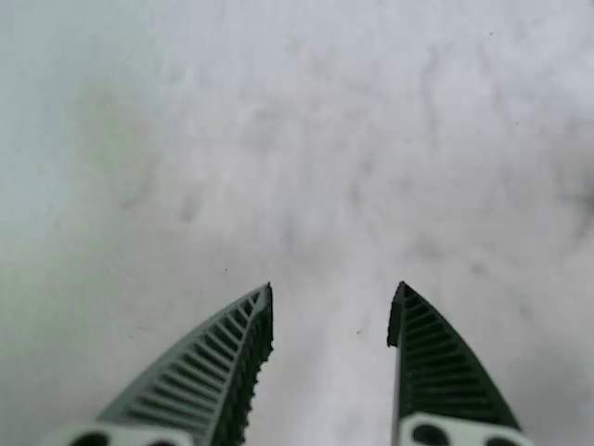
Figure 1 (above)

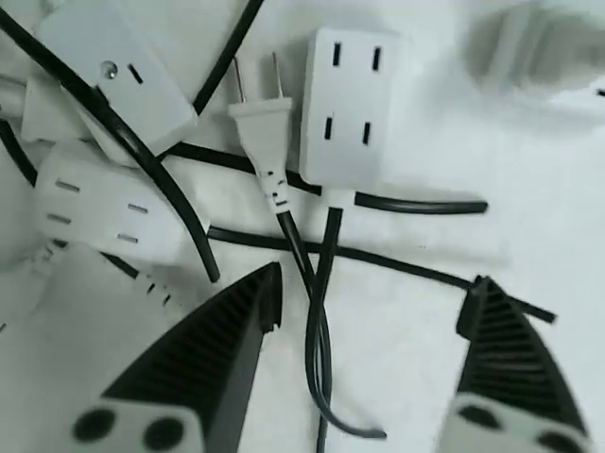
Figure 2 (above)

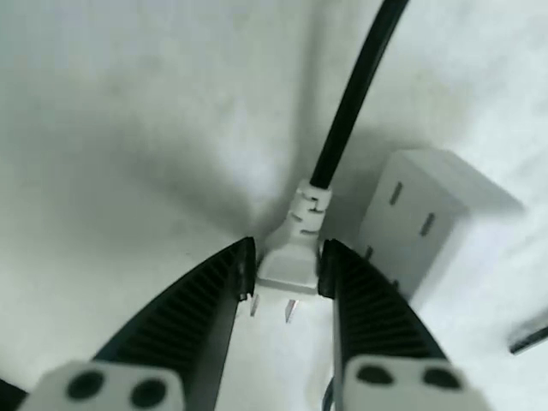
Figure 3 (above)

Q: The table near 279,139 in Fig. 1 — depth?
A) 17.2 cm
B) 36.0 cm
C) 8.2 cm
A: A
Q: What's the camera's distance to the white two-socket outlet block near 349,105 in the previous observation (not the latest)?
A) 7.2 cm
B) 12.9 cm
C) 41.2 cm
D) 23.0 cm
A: B
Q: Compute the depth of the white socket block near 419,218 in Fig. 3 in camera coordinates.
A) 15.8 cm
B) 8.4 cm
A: B
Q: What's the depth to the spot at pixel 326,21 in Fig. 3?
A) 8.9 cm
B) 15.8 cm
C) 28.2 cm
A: A
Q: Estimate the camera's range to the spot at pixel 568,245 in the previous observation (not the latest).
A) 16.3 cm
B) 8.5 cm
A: A
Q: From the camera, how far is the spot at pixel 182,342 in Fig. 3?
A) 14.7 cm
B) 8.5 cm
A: B
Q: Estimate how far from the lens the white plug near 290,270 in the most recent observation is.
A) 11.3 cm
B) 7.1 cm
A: A
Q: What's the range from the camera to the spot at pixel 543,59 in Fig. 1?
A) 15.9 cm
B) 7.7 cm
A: A
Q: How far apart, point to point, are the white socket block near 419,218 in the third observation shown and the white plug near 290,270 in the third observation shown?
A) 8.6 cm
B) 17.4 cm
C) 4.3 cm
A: C
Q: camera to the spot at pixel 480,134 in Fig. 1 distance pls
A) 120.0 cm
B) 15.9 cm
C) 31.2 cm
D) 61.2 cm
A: B
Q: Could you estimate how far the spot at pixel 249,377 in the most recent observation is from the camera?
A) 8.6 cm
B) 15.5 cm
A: B
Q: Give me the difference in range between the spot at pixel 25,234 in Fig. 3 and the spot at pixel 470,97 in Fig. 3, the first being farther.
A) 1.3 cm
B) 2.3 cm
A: B
